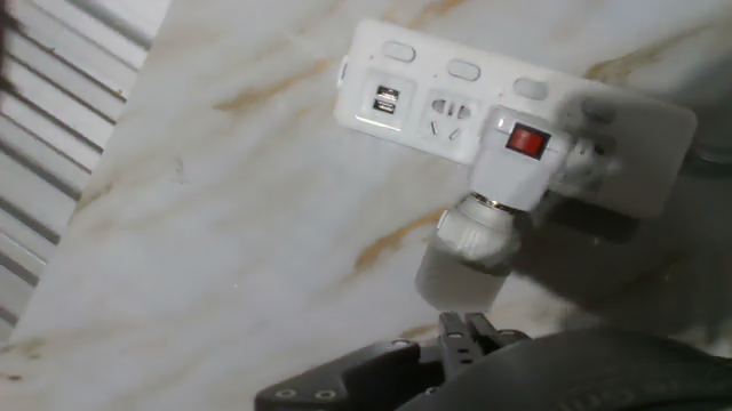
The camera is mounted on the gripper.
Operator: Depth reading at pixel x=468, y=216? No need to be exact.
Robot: 29cm.
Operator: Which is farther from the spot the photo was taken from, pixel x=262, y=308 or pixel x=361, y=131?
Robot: Pixel x=262, y=308.
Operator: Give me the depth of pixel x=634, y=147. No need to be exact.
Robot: 31cm.
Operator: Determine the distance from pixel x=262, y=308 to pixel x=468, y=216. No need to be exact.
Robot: 20cm.
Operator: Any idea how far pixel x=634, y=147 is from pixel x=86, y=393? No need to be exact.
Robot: 47cm.
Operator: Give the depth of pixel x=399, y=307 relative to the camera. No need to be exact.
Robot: 39cm.
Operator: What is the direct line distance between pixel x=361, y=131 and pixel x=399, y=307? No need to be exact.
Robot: 14cm.
